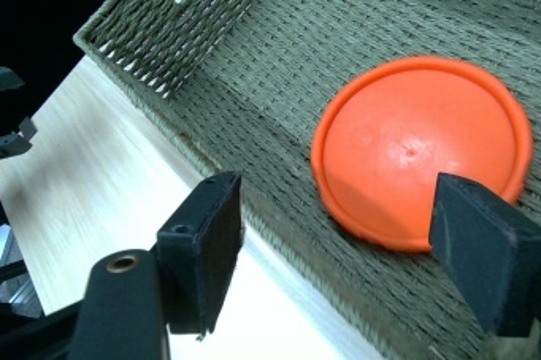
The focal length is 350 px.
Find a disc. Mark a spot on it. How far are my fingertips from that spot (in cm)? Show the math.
Where the fingertips would meet: at (329, 189), depth ~ 11.2 cm
Disc: at (411, 138), depth ~ 25.2 cm
Forward = object depth - fingertip depth = 25.2 - 11.2 = 14.0 cm
Right of the fingertips ~ 7.1 cm
Down from the fingertips ~ -2.9 cm
Straight-line distance = sqrt(forward**2 + right**2 + down**2) = sqrt(14.0**2 + 7.1**2 + (-2.9)**2) = 16.0 cm
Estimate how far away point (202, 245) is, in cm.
6.9
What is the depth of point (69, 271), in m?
0.376
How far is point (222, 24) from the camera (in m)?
0.382
